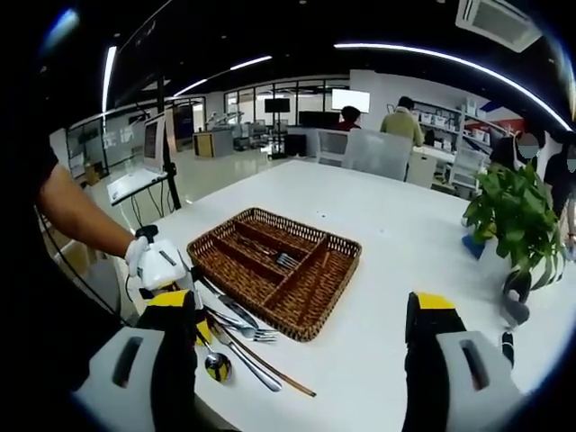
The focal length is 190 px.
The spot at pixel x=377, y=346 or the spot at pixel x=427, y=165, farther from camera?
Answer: the spot at pixel x=427, y=165
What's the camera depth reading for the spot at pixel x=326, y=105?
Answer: 5.56 m
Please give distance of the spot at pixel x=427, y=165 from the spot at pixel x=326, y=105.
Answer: 4.43 m
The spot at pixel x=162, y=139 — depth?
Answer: 0.54 m
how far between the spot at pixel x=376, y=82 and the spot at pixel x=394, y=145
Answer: 4.85 m
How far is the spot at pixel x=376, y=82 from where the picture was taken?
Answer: 4.25 m
